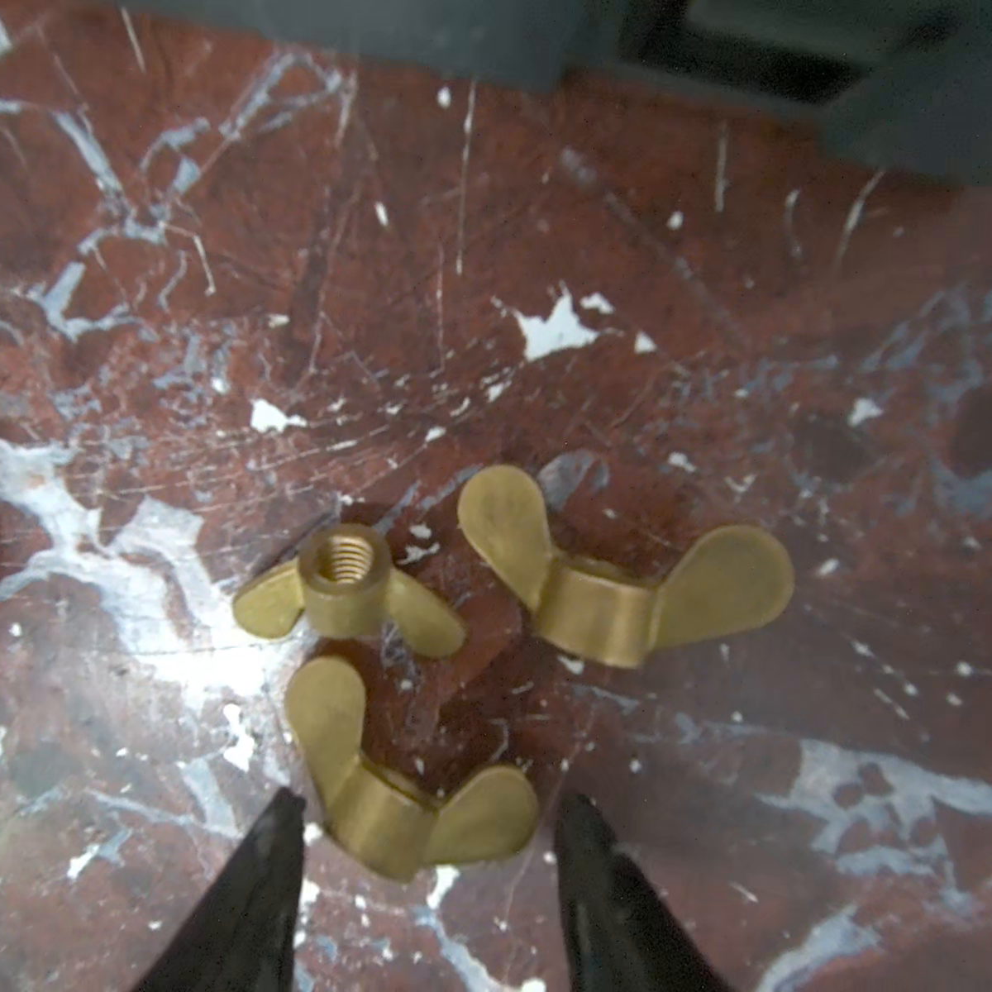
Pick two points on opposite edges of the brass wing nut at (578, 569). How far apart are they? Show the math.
True span ≈ 4.6 cm
Edges: (471, 543), (774, 618)
Span in the image = √((774 - 471)² + (618 - 543)²) = 312 px
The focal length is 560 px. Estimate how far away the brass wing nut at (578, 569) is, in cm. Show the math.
Distance from the camera = focal length × true span / span in the image = 560 × 4.6 / 312 = 8.3 cm
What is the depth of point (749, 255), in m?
0.088
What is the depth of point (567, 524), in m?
0.097
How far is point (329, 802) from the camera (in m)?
0.098
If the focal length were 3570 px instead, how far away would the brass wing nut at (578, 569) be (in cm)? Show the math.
Distance from the camera = focal length × true span / span in the image = 3570 × 4.6 / 312 = 52.6 cm
